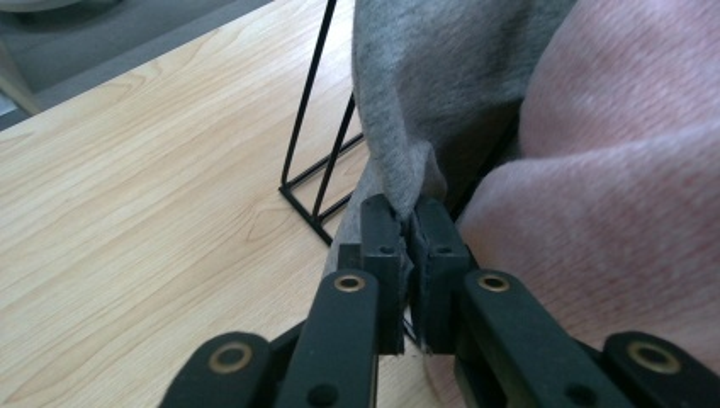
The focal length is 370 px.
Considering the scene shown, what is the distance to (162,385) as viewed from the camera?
16.7 cm

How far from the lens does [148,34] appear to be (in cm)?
127.0

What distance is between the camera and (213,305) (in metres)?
0.18

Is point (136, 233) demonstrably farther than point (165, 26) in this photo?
No

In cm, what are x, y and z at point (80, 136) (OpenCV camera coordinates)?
(-19.0, -4.6, 24.8)

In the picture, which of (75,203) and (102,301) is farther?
(75,203)

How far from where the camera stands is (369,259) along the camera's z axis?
77mm

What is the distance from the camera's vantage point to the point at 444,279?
3.00 inches

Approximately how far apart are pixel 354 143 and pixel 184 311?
0.14 meters

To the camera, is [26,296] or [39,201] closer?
[26,296]

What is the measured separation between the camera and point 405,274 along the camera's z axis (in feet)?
0.28

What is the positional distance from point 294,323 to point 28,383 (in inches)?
4.89

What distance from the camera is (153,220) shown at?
0.695 ft

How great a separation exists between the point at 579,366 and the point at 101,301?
21.6 centimetres

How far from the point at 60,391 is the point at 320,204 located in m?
0.15

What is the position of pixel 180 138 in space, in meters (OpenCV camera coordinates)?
(-0.120, -0.044, 0.244)

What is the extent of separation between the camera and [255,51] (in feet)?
0.95
